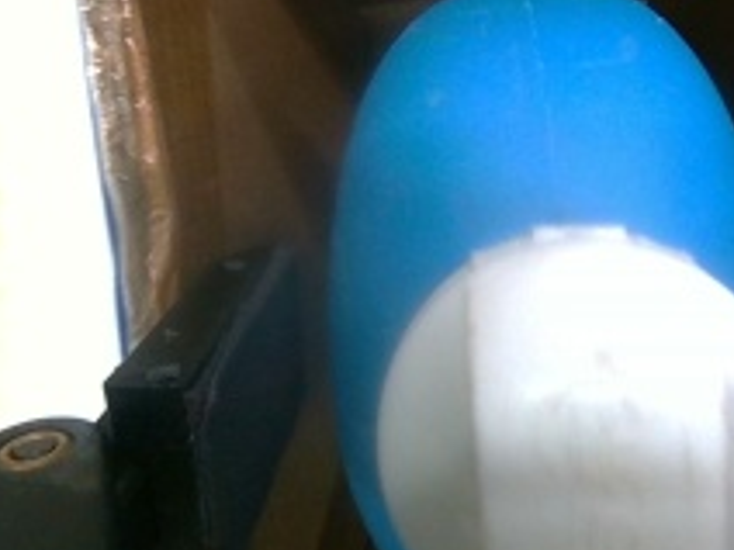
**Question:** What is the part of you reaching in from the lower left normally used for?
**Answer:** It looks like part of a gripper, which is used for grasping and holding objects.

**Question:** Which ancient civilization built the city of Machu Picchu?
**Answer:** Machu Picchu was built by the Inca in the 15th century, so it isn't strictly ancient.

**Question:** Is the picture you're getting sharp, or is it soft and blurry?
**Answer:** It is soft and blurry, with little fine detail.

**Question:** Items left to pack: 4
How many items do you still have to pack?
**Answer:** 4 items

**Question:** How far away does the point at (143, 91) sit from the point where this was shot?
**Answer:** 0.098 metres

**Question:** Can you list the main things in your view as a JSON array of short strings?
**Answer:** ["rounded blue and white object", "black gripper part", "brown surface", "bright white area"]

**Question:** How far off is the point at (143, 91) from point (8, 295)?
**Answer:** 0.243 metres

